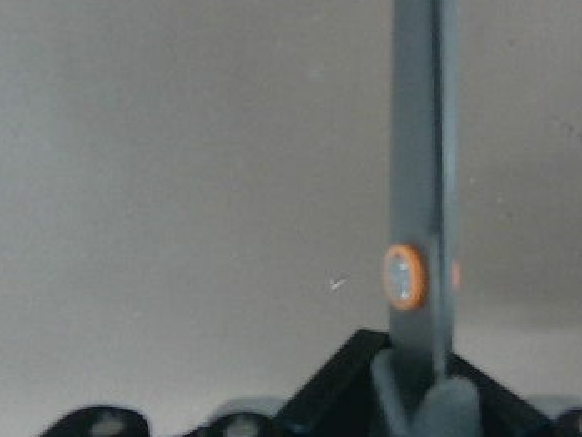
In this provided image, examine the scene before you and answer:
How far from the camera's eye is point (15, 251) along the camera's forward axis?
0.670 feet

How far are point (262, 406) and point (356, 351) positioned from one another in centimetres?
2.3

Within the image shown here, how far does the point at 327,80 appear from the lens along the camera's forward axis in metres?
0.180

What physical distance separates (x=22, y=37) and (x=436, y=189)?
0.114 m

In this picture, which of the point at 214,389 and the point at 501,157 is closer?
the point at 501,157

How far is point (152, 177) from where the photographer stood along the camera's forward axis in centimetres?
19.3

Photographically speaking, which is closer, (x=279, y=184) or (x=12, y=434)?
(x=279, y=184)

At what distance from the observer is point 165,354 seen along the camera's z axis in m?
0.205

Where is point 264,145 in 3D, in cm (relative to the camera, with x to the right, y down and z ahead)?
(-0.6, -1.7, 18.7)

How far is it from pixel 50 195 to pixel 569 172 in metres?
0.126

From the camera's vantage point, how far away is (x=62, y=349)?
0.209 m

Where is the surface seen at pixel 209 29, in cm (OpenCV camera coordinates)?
(-1.9, -4.4, 18.2)

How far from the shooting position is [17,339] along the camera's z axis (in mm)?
211

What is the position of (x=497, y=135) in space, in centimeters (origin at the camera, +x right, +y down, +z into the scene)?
(4.8, -1.9, 17.7)

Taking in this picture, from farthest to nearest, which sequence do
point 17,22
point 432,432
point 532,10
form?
point 17,22, point 532,10, point 432,432

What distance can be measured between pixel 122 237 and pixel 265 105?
0.164 feet

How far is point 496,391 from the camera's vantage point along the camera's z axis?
0.411 ft

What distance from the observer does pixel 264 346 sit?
0.200m

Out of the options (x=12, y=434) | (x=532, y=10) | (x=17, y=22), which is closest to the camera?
(x=532, y=10)

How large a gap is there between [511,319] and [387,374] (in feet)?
0.211

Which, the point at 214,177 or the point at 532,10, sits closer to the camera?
the point at 532,10

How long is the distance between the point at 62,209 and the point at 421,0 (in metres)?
0.110

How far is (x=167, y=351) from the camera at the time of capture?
0.205 m
